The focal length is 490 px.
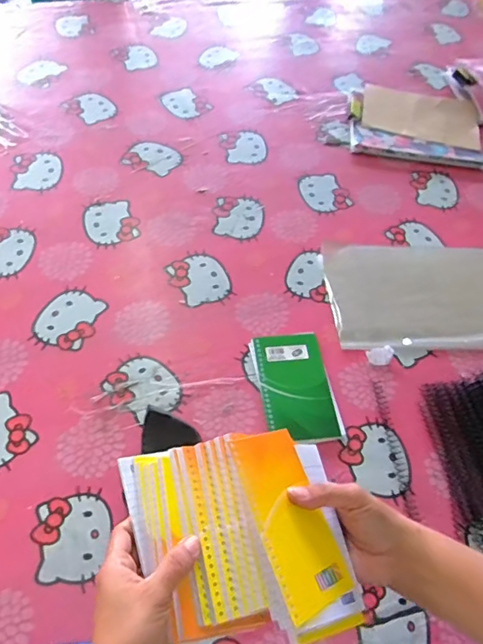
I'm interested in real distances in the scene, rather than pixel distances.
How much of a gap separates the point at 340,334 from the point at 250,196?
252mm

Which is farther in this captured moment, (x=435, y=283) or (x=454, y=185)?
(x=454, y=185)

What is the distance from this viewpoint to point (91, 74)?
0.842 meters

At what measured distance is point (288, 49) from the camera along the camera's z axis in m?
0.928

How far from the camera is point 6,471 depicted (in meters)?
0.487

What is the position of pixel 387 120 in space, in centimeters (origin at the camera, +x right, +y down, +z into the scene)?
(24.3, -33.9, 83.8)

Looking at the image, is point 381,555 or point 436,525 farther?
point 436,525

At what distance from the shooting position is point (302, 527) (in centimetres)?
38.6

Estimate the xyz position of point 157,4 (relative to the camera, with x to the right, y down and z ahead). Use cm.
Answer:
(-17.3, -65.0, 99.8)

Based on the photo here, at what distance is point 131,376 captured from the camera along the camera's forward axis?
55.7cm

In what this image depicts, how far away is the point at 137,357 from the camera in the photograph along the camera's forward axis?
22.51 inches

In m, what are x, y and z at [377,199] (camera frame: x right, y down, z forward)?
(0.207, -0.188, 0.766)

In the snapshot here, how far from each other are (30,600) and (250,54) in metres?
0.930

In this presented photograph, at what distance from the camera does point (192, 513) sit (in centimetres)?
38.6

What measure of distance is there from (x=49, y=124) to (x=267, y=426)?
0.590 metres

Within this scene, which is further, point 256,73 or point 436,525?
point 256,73

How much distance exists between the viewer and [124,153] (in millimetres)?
751

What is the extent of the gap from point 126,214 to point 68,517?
0.403 metres

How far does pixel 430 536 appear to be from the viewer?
39.2 cm

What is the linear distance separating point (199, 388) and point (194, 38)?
72.9 centimetres

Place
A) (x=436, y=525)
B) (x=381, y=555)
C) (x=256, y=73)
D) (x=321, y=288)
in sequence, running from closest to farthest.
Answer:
(x=381, y=555)
(x=436, y=525)
(x=321, y=288)
(x=256, y=73)

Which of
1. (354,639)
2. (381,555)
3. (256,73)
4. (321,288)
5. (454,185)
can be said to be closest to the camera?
(381,555)

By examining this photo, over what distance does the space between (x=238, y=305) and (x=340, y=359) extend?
14.4 centimetres
